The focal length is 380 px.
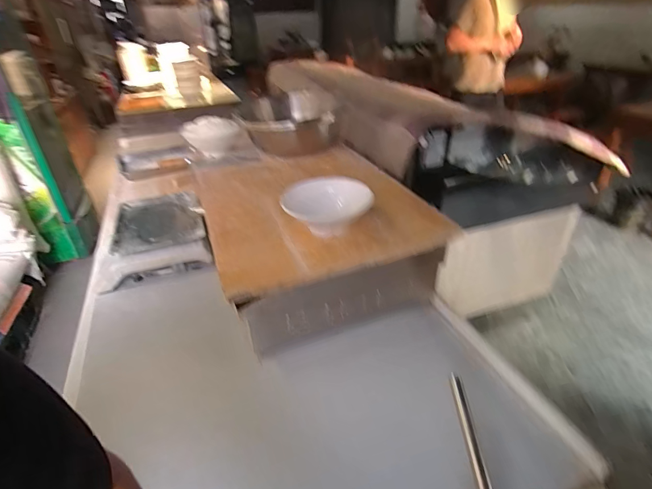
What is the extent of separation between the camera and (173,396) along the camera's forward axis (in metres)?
0.78

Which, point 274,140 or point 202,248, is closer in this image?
point 202,248

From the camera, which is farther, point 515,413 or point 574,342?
point 574,342

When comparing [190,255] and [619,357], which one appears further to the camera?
[619,357]

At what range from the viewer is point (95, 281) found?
1.00m

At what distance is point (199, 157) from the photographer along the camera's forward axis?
133.4cm

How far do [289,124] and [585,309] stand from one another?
2.08 meters

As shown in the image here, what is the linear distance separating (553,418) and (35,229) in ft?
8.44

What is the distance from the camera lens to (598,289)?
2341 millimetres

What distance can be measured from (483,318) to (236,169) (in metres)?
1.65

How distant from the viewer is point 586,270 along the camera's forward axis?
245.7cm

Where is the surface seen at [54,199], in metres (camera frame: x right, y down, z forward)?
(-1.587, -0.266, 2.165)

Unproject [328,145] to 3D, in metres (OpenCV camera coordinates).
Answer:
(0.006, -0.339, 1.295)

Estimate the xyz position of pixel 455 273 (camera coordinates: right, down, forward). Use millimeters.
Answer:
(623, 140, 1850)

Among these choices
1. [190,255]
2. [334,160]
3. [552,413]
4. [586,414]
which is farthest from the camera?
[586,414]

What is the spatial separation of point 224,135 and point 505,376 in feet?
3.56

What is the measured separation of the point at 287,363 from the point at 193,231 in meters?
0.48

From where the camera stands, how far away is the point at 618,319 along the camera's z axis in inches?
84.69

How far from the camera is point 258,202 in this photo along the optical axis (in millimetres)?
1015

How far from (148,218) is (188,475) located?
761mm

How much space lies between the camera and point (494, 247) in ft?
5.88

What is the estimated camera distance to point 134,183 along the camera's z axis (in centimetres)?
163.6

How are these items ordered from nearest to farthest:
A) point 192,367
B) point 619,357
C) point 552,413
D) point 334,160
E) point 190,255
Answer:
1. point 552,413
2. point 192,367
3. point 190,255
4. point 334,160
5. point 619,357
